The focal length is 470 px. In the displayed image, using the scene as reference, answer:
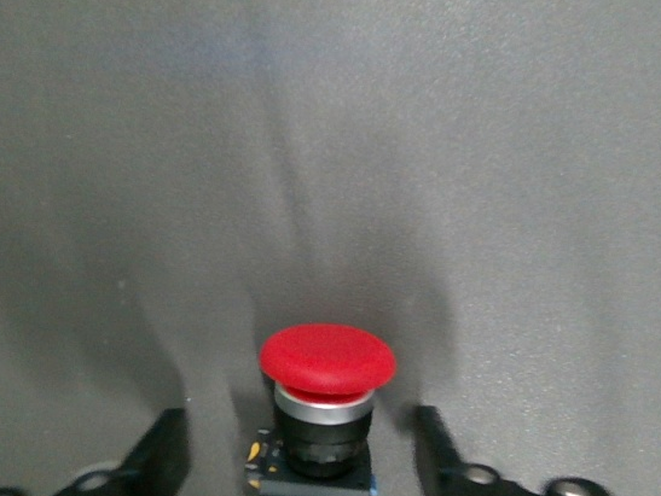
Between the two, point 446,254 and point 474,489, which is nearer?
point 474,489

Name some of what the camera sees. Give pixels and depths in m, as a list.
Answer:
- red button (319,421): 0.125 m

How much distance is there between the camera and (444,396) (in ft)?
0.510

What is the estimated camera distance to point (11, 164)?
0.152m

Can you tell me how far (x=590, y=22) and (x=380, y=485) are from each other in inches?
6.40

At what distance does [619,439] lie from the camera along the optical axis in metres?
0.155

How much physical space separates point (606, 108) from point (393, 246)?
0.076 metres

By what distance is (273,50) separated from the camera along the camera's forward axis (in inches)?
5.67

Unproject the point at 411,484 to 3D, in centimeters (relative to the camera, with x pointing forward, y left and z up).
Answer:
(16.0, -2.8, -8.3)

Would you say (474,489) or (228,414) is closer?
(474,489)

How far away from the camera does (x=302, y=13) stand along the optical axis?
142 millimetres

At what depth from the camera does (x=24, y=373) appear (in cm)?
16.1

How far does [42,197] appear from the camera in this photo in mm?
153

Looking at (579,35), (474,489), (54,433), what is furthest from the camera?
(54,433)

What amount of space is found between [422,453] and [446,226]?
0.230 ft

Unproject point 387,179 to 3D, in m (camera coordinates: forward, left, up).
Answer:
(0.147, -0.018, 0.021)

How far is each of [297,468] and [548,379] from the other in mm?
87

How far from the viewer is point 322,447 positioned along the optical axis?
0.128m
